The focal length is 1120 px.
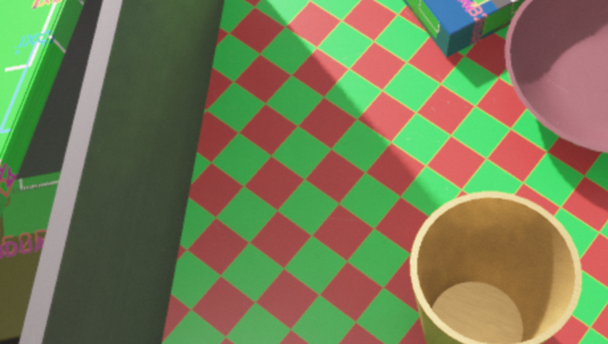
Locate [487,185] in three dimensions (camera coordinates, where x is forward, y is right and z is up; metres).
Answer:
(0.661, 0.108, -0.008)

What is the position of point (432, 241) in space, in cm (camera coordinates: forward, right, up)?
(56.7, 6.5, -3.5)

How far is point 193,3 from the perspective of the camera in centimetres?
61.6

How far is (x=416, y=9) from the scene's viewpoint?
0.706 m

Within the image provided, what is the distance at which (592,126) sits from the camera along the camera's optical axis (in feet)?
2.203

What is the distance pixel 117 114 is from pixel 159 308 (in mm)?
168

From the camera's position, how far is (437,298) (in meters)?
0.626

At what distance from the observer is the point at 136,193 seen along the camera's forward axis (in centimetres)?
52.1

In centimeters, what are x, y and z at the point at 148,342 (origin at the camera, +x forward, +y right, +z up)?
(58.4, -8.1, -8.8)

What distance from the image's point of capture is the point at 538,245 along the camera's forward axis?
573 mm

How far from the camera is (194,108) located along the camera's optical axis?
652 millimetres

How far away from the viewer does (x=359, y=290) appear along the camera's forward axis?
0.634m

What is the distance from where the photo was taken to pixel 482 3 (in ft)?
2.247
